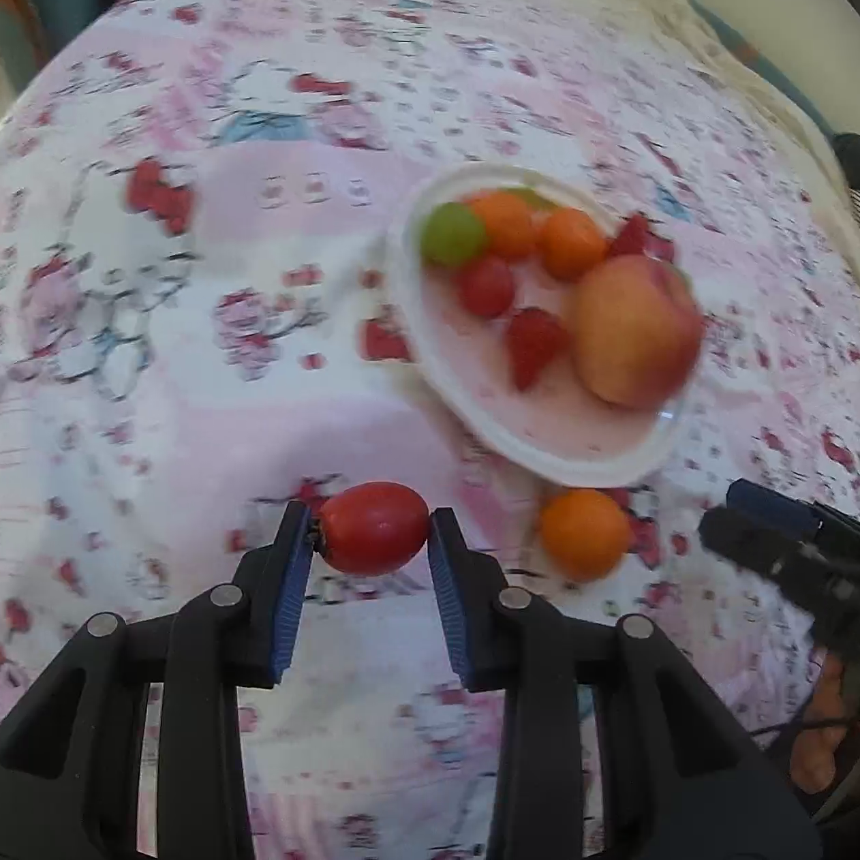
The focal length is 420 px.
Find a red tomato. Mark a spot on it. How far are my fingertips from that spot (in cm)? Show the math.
Where the fingertips would meet: pixel (367, 520), depth ~ 13.1 cm
Red tomato: pixel (375, 526), depth ~ 10.9 cm
Forward = object depth - fingertip depth = 10.9 - 13.1 = -2.2 cm
Right of the fingertips ~ 0.2 cm
Down from the fingertips ~ -0.4 cm
Total distance = sqrt(forward**2 + right**2 + down**2) = sqrt((-2.2)**2 + 0.2**2 + (-0.4)**2) = 2.2 cm
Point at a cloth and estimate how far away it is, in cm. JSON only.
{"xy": [125, 363], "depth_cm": 16.6}
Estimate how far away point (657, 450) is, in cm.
18.6
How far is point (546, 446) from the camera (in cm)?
18.9
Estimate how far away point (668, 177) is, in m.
0.268
